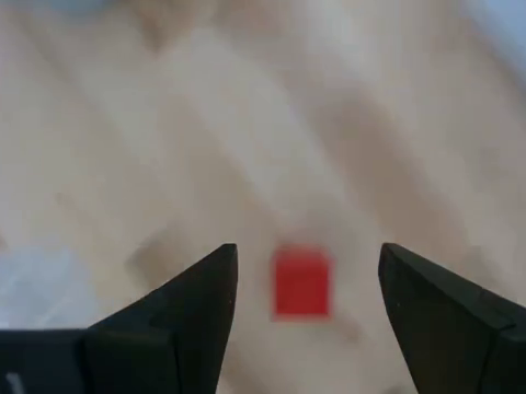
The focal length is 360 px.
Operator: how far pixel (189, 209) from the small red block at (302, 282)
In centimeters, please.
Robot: ~7.4 centimeters
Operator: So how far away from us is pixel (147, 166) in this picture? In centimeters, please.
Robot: ~20.0 centimeters
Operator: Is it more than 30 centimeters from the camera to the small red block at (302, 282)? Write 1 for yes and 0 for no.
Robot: 0
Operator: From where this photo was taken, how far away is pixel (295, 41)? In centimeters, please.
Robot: ~18.8 centimeters
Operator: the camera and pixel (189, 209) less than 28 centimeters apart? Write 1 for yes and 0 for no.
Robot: 1
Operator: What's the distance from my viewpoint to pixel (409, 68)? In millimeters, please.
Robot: ~186 millimeters
